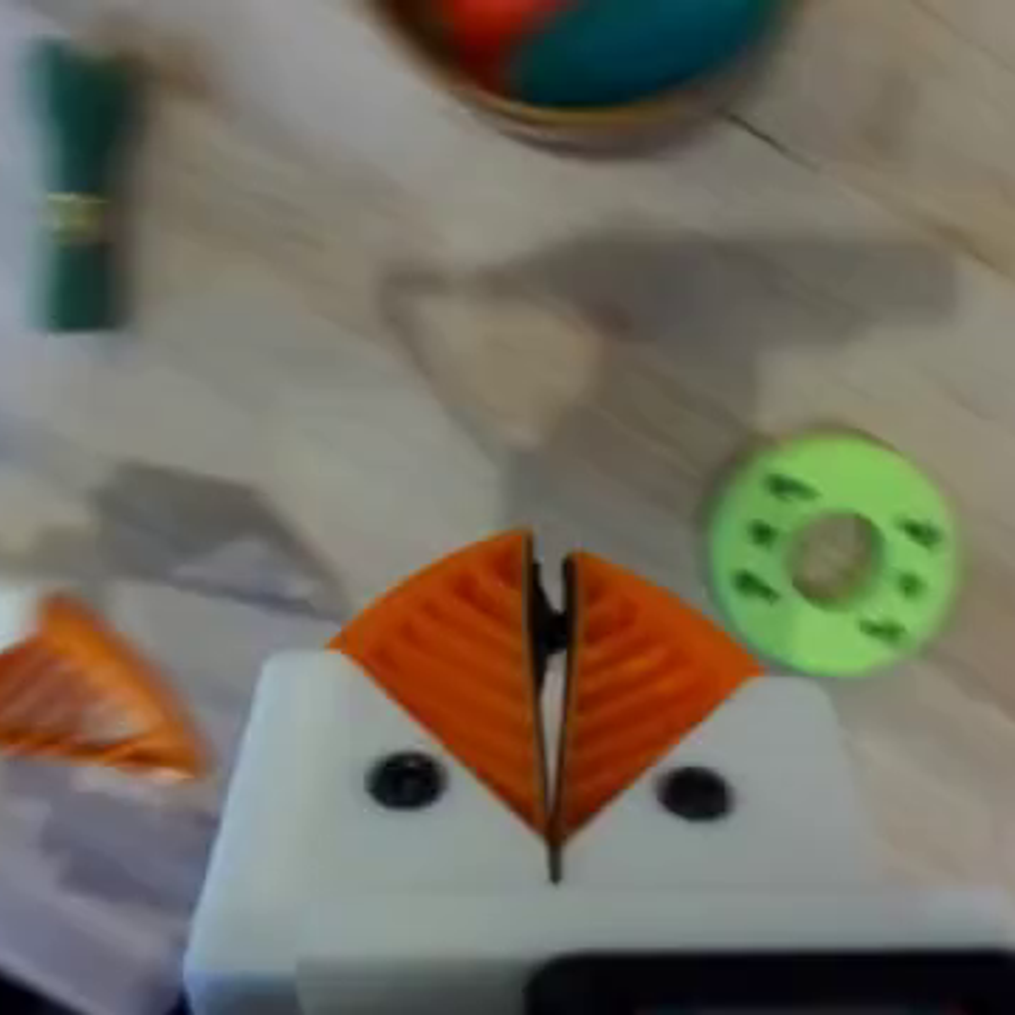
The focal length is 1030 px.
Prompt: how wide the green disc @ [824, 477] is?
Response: 9.2 centimetres

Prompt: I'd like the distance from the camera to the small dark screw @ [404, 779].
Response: 13.6 centimetres

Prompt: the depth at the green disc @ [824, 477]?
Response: 37.8 centimetres

